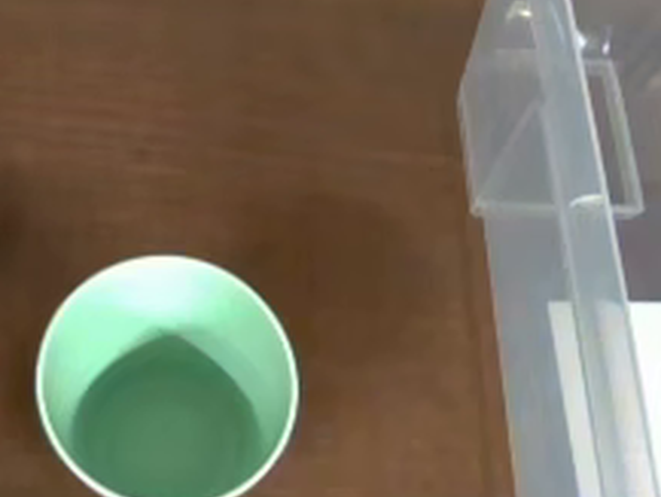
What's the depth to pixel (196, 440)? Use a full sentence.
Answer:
From the lens, pixel (196, 440) is about 14.1 in away.
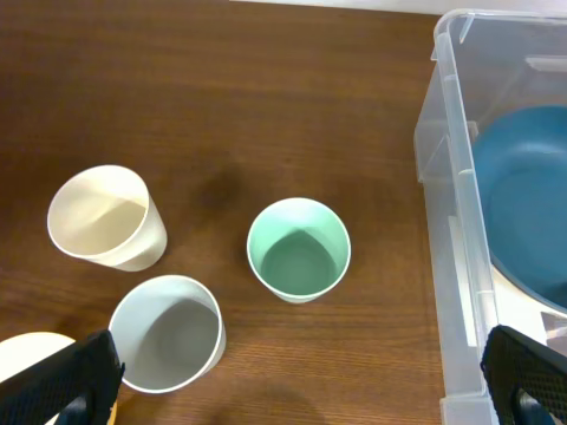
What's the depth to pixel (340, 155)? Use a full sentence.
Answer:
From the lens, pixel (340, 155) is about 16.2 in away.
